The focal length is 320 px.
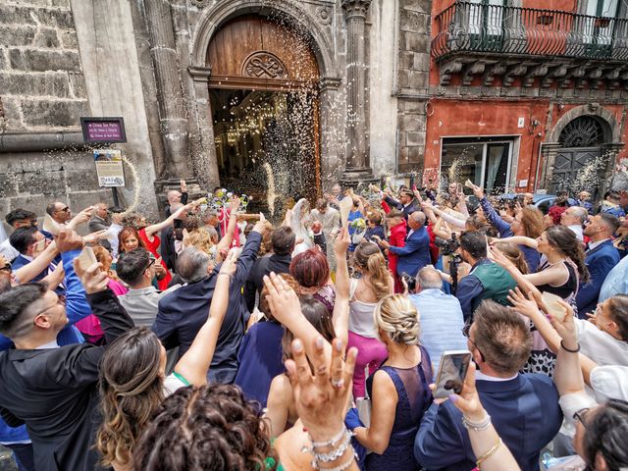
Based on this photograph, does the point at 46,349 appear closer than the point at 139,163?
Yes

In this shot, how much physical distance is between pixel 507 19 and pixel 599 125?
5.40m

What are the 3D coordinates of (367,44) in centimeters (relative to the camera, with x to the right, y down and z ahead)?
(130, -463, 779)

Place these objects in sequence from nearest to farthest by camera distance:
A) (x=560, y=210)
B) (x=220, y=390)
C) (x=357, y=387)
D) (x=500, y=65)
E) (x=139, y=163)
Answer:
(x=220, y=390)
(x=357, y=387)
(x=560, y=210)
(x=139, y=163)
(x=500, y=65)

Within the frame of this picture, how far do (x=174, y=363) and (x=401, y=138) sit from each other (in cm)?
808

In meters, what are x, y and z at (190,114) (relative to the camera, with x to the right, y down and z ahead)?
(-2.49, -2.45, 6.50)

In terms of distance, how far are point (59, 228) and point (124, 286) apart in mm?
1170

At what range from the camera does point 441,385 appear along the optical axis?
1044mm

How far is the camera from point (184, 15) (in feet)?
20.2

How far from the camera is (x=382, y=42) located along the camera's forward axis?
8000 mm

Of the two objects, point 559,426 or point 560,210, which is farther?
point 560,210

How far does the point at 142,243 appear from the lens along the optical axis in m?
3.72

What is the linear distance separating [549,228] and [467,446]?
2050mm

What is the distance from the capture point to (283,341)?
152 centimetres

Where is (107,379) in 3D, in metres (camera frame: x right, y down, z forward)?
(-0.72, 0.50, 1.12)

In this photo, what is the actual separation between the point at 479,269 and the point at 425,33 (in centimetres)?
828

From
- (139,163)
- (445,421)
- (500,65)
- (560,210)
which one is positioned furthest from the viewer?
(500,65)

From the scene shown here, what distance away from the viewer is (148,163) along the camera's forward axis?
6445mm

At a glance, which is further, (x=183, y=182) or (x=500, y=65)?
(x=500, y=65)

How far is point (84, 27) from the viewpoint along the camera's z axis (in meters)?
5.61

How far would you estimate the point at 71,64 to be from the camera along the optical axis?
5.57 metres

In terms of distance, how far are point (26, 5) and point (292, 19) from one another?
15.4ft

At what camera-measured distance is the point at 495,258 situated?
218cm
